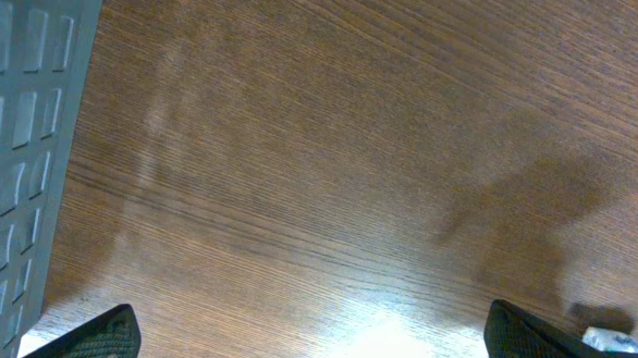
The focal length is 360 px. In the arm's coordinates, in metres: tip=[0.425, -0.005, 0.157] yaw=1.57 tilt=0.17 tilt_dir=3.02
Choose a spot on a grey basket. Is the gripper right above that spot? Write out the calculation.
Grey basket: at (28, 36)
Going straight down, the gripper lands at: (309, 178)
Error right in the image ~ -0.119 m
Error up in the image ~ 0.082 m
Image right, in the arm's axes = (cos(yaw), sin(yaw)) = (cos(1.57), sin(1.57)) = (0.001, 1.000)
Image up, in the arm's axes = (-sin(yaw), cos(yaw)) = (-1.000, 0.001)
Move = error right * image right + error up * image up = -0.119 * (0.001, 1.000) + 0.082 * (-1.000, 0.001) = (-0.082, -0.119) m
Goal = tip + move = (0.425, -0.005) + (-0.082, -0.119) = (0.343, -0.124) m
Length of the move = sqrt((-0.082)**2 + (-0.119)**2) = 0.145 m
Lined up (within 0.02 m)? 0.145 >= 0.02, so no
